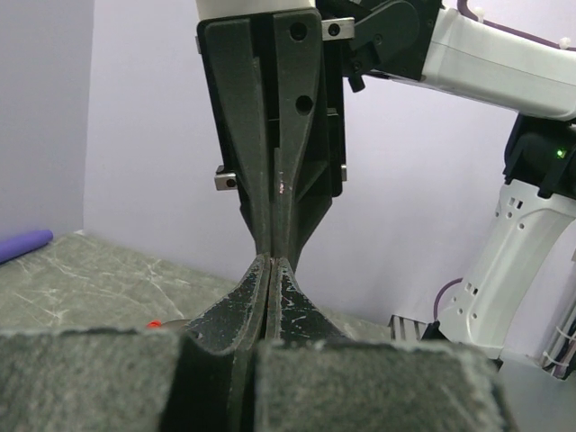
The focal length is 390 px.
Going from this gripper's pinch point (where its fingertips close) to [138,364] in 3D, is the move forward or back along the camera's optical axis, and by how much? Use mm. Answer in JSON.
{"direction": "back", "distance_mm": 117}

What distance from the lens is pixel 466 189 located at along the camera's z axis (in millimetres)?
688

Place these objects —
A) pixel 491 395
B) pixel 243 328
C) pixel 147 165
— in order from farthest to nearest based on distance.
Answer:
pixel 147 165
pixel 243 328
pixel 491 395

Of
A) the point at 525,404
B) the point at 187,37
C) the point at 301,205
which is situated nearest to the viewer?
the point at 301,205

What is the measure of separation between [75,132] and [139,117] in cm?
13.6

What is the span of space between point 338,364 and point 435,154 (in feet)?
2.330

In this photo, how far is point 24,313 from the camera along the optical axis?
1.854 ft

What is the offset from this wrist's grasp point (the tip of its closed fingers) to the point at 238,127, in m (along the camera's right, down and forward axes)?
(-0.018, -0.059, 0.031)

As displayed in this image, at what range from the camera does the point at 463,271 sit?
728mm

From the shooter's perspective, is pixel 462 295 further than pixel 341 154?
Yes

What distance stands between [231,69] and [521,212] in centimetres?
34.2

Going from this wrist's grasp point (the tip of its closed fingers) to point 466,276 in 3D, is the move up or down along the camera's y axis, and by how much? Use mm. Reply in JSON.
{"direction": "down", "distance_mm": 52}

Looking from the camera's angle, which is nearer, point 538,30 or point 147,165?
point 538,30

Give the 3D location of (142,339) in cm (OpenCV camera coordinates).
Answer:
(-1.3, 1.1, 3.4)

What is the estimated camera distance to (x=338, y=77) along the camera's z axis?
21.5 centimetres

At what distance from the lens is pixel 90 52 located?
2.535 feet

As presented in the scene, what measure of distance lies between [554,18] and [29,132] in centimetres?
89.6

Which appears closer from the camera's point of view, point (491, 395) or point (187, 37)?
point (491, 395)

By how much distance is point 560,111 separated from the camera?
34.0 cm

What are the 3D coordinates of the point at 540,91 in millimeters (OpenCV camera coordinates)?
(216, -107, 328)

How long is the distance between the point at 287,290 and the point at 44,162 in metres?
0.791

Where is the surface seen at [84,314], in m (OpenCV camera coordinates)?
(-0.311, 0.151, 0.590)

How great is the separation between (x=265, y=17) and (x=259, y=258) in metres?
0.111

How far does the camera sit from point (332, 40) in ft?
0.646

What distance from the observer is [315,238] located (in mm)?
772

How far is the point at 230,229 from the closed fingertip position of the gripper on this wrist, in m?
0.668

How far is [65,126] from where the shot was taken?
76.3cm
